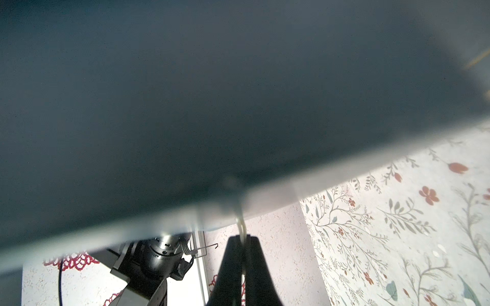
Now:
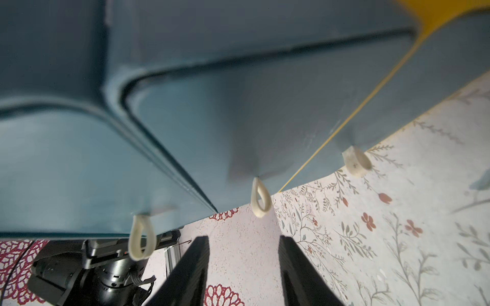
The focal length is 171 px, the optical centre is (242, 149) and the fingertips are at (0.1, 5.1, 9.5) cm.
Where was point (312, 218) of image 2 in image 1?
[349, 199]
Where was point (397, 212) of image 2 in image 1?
[473, 181]
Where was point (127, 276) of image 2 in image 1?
[177, 245]
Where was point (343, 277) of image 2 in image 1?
[384, 256]
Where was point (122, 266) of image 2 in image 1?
[172, 236]
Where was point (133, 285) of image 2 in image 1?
[181, 255]
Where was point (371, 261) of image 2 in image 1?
[427, 236]
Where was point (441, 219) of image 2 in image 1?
out of view
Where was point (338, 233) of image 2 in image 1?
[383, 211]
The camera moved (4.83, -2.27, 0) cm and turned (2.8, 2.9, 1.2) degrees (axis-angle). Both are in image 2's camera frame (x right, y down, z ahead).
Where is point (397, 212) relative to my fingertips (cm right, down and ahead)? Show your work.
In image 1: (473, 181)
Lens distortion: small
With the camera's turn undone = (473, 181) rotated by (-2.8, -2.9, -1.2) degrees = (453, 183)
Parallax in x = 453 − 397 = 56 px
Pixels from centre = 453 − 242 = 211 px
Depth = (focal length × move right − pixels from centre × move ahead) / parallax = (171 × 4.83 − 211 × 0) / 56 = (825.93 − 0) / 56 = 825.93 / 56 = 14.7 cm
Right of the camera ≈ 13.3 cm
Down from the camera ≈ 5.1 cm
From the fingertips = (right, down, depth) − fingertips = (13.3, 5.1, 14.7) − (0.1, 5.1, 9.5) = (13.2, 0.0, 5.2) cm
Between the fingers? no
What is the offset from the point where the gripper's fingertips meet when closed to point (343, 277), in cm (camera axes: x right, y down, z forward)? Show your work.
In image 1: (384, 256)
Lens distortion: small
With the camera's turn undone = (384, 256) rotated by (-2.8, -2.9, -1.2) degrees = (376, 260)
Parallax in x = 376 − 343 = 33 px
Pixels from centre = 376 − 242 = 134 px
Depth = (focal length × move right − pixels from centre × move ahead) / parallax = (171 × 4.83 − 134 × 0) / 33 = (825.93 − 0) / 33 = 825.93 / 33 = 25.0 cm
Right of the camera ≈ 14.8 cm
Down from the camera ≈ 17.4 cm
From the fingertips = (right, down, depth) − fingertips = (14.8, 17.4, 25.0) − (0.1, 5.1, 9.5) = (14.7, 12.3, 15.5) cm
Between the fingers? no
